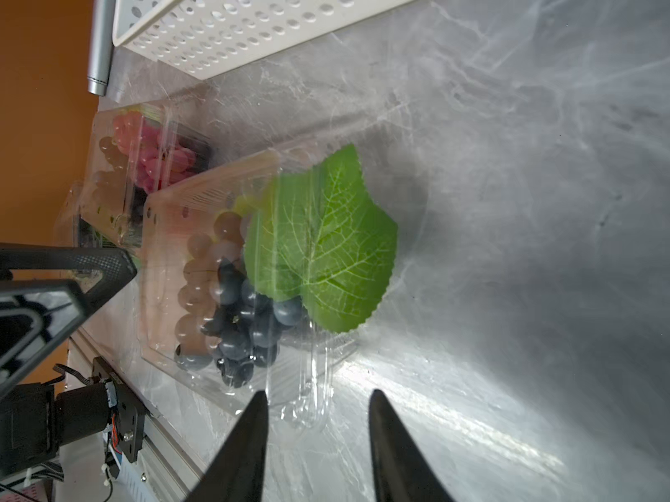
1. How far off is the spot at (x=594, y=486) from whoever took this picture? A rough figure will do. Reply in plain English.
Estimated at 5 inches.
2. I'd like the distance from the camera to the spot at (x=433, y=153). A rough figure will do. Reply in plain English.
Approximately 6 inches.
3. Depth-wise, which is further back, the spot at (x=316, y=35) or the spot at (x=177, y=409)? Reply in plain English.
I'd go with the spot at (x=177, y=409).
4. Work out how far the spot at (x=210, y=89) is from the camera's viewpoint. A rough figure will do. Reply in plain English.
Close to 12 inches.
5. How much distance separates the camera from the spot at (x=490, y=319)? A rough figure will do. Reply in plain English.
The depth is 6 inches.
